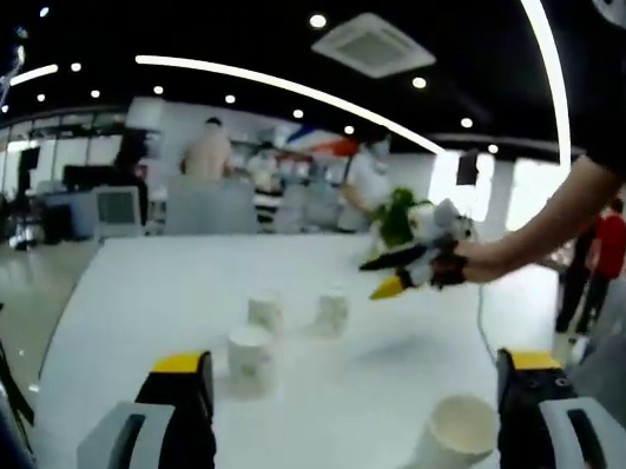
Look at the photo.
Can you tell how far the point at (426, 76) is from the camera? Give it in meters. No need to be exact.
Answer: The point at (426, 76) sits about 2.75 m away.
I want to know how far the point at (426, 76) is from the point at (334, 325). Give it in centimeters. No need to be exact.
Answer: Just about 365 cm.
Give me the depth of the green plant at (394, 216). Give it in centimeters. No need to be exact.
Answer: Looks like 83 cm.
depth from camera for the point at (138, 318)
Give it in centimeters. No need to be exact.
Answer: Estimated at 37 cm.
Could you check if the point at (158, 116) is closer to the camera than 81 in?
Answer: No.
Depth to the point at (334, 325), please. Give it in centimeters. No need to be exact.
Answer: Roughly 42 cm from the viewpoint.
